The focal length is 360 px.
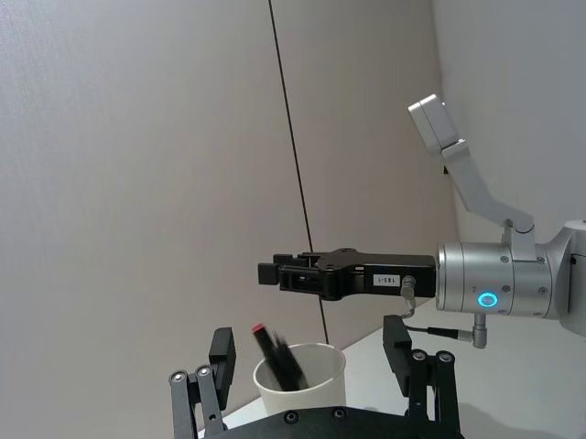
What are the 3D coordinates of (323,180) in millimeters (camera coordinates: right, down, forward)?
(47, -55, 585)

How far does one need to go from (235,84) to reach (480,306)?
1.306 feet

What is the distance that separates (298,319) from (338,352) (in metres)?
0.189

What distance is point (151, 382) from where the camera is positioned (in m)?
0.413

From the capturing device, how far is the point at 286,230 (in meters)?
0.538

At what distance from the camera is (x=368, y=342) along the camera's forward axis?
24.02 inches

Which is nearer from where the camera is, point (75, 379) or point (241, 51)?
point (75, 379)

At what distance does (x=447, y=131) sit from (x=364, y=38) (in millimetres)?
455

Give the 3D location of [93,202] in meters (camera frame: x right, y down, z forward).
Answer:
(-0.216, -0.013, 0.385)

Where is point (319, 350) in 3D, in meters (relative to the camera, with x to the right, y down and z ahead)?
(0.026, 0.143, 0.377)

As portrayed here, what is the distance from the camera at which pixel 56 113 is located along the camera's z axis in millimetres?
368

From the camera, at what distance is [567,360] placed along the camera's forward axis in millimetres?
488

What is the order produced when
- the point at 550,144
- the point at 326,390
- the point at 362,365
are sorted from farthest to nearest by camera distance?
the point at 550,144
the point at 362,365
the point at 326,390

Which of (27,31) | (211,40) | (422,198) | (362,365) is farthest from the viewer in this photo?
(422,198)

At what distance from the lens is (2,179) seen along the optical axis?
34.0 centimetres

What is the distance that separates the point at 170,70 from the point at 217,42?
8.1 cm

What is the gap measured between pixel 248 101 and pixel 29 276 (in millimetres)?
331

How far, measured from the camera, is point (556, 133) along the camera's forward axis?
604mm

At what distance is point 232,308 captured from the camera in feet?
1.571

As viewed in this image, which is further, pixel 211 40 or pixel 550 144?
pixel 550 144

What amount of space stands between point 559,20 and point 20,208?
78.4cm

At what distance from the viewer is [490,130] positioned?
0.703 m

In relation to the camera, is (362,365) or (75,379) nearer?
(75,379)
